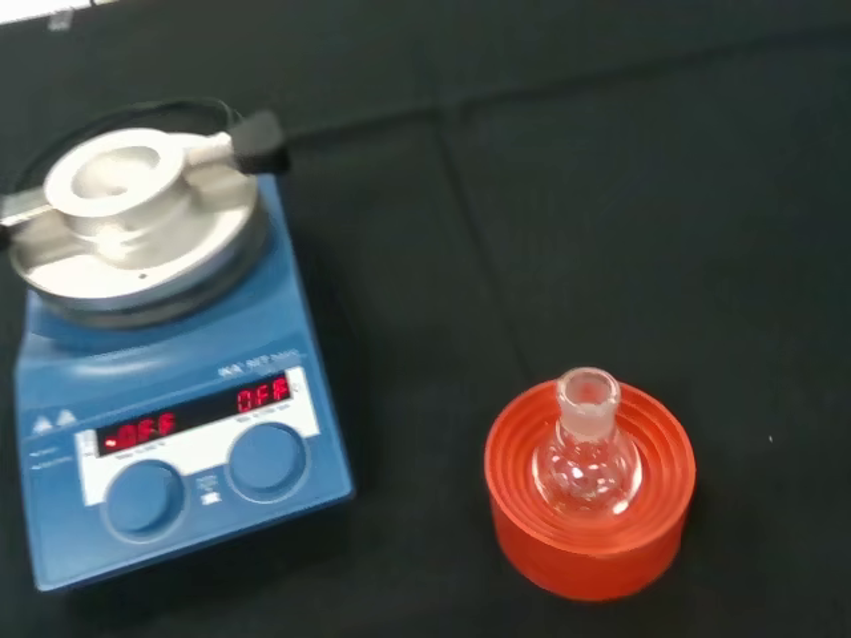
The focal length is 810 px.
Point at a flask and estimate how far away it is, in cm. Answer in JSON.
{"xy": [587, 459], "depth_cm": 36.1}
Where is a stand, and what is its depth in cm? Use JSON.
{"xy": [589, 519], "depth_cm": 37.1}
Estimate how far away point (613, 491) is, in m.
0.37
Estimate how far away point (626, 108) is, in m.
0.63
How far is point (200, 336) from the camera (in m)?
0.45
